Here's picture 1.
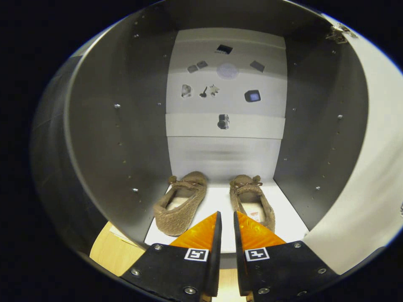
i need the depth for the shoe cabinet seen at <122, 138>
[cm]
Approx. 19.8 centimeters.

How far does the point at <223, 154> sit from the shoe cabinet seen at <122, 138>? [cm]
Approx. 28.1 centimeters.

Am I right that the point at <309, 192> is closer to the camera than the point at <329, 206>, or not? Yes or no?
No.

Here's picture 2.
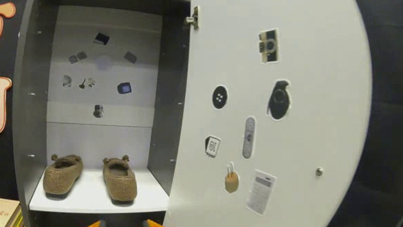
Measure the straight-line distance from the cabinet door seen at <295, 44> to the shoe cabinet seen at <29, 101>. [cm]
Approx. 48.9 centimeters.

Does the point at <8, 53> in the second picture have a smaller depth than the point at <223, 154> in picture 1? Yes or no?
No.

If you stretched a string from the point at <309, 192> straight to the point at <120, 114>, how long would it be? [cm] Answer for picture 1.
Approx. 39.3 centimeters.

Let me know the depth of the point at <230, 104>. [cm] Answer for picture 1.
Approx. 34.5 centimeters.

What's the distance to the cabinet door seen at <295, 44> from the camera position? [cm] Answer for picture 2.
Approx. 23.8 centimeters.

